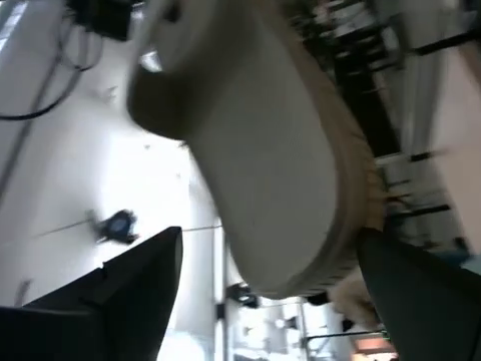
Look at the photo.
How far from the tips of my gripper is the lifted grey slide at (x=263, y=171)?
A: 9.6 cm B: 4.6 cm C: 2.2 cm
B
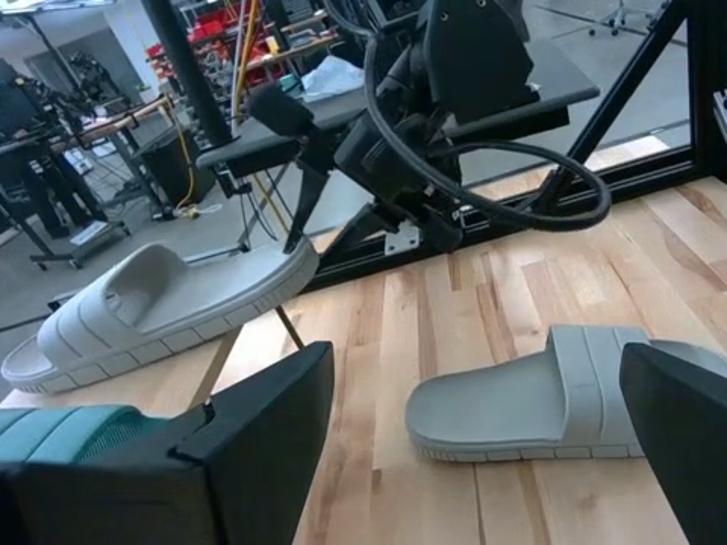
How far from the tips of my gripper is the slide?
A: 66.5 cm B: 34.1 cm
B
